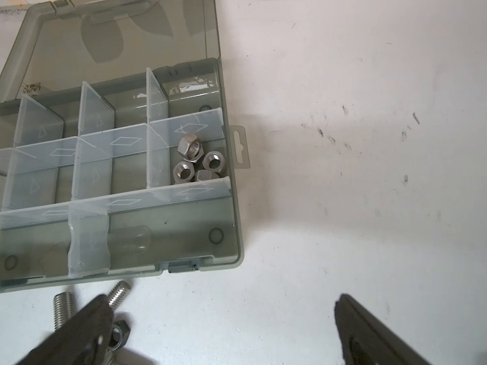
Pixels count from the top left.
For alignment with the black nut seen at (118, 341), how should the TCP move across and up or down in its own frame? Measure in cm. Left by 9.9 centimetres, down by 14.1 centimetres
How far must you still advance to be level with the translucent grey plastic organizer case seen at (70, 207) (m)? Approximately 0.111 metres
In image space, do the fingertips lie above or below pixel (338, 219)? Below
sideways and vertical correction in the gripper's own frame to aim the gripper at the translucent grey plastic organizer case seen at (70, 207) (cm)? Left by 13.5 centimetres, down by 2.2 centimetres
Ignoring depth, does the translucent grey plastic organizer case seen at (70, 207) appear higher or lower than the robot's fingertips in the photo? Higher
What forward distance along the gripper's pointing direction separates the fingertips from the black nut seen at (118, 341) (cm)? Approximately 7.0 centimetres
